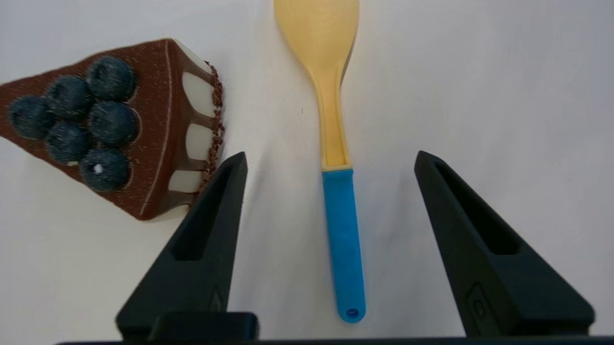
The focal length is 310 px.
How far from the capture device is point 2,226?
16.3 cm

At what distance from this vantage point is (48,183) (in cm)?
16.2

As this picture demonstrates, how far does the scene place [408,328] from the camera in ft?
0.525

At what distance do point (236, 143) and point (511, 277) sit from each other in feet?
0.423

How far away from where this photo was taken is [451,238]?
96mm

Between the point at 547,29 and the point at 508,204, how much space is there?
0.091 meters

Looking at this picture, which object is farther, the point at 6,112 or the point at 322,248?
the point at 322,248

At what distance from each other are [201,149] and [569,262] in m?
0.191

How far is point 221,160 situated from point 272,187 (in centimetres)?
3.0

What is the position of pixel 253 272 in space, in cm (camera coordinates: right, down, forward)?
(-3.0, 5.0, 16.1)

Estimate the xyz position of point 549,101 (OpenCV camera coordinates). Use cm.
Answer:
(12.2, -3.8, 15.6)

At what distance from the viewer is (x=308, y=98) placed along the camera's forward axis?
159 mm

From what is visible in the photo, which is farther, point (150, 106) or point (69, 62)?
point (69, 62)

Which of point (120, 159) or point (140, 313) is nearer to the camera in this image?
point (140, 313)

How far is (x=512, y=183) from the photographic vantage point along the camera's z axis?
0.157m

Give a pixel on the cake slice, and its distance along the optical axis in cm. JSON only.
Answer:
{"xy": [120, 129], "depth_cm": 10.9}

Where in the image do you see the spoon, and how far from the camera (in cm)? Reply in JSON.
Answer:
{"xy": [336, 120], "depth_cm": 15.0}

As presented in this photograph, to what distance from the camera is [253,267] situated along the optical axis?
16.1cm

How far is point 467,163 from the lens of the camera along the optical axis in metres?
0.158
